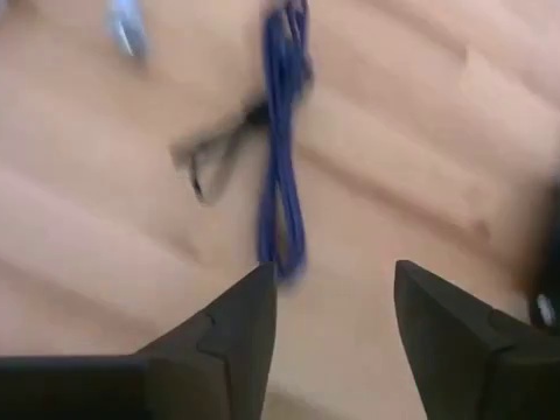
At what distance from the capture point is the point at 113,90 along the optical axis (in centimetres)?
23.7

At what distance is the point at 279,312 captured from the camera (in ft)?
0.771

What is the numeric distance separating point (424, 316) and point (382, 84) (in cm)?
22.9

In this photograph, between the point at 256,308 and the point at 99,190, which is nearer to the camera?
the point at 256,308

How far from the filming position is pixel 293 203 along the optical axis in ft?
0.780

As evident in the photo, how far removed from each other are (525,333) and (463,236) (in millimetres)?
223

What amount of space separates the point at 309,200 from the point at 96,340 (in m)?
0.148

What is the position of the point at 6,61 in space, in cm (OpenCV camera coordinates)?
(-15.8, -8.6, 22.8)

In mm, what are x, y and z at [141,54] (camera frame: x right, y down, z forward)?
(-86, -98, 244)

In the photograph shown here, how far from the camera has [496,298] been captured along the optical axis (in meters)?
0.263

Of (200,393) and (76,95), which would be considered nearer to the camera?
(200,393)

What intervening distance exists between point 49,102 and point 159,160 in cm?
7.0

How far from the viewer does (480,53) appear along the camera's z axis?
299mm

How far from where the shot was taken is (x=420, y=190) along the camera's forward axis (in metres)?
0.266

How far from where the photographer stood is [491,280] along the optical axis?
0.868ft

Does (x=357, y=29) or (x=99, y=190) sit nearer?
(x=99, y=190)

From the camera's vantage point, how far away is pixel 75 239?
0.219 metres

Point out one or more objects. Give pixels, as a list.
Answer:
- blue cable (281,163)
